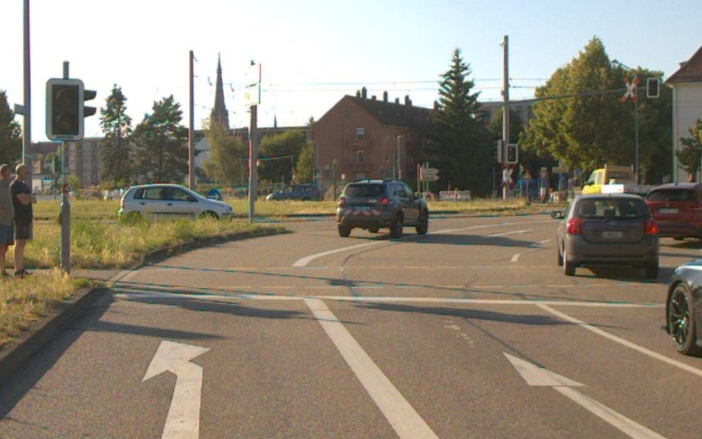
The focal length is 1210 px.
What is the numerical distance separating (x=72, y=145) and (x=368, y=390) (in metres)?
12.1

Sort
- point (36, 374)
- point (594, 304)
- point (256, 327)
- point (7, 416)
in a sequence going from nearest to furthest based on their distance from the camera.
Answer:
1. point (7, 416)
2. point (36, 374)
3. point (256, 327)
4. point (594, 304)

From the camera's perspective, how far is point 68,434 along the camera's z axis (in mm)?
7310

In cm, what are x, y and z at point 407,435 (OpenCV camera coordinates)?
(35, 130, 771)

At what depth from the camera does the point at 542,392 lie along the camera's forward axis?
9.59 meters

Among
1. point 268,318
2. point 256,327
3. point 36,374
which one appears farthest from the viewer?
point 268,318

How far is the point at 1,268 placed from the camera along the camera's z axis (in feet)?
62.4

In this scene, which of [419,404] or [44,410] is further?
[419,404]

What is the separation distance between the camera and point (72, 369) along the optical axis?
32.2 feet

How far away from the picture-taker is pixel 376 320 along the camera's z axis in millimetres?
14300

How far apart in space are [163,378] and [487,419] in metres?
2.70

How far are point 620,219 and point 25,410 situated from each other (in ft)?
50.8

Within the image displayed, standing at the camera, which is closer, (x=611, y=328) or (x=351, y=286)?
(x=611, y=328)

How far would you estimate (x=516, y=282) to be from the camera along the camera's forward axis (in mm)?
20262

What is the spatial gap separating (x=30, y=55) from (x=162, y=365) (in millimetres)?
16621

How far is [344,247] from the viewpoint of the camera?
29.4 m

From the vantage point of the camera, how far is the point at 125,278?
19.5 metres

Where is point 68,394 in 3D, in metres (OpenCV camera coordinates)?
(-2.06, 1.22, 8.70)

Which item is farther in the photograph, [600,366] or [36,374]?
[600,366]

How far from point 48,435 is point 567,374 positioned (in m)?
4.85

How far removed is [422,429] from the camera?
25.9 feet

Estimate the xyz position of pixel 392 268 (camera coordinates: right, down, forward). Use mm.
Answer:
(774, 873, 22917)

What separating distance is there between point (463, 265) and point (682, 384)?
13879 mm
